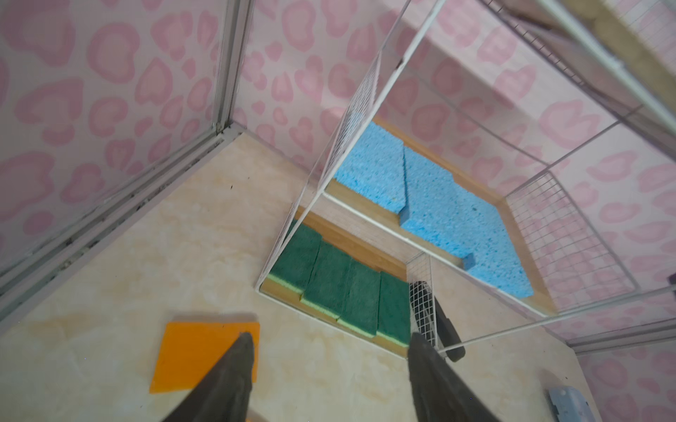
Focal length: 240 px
Q1. If you listed the objects in the order a Hebrew reader scans a line, which comes first, the orange sponge @ x=195, y=343 or the blue sponge @ x=369, y=172?
Options: the blue sponge | the orange sponge
A1. the blue sponge

Q2. Shifting the blue sponge @ x=369, y=172 which way, right or left in the camera view, would widen the horizontal gap between it and the orange sponge @ x=195, y=343?
Options: left | right
A2. right

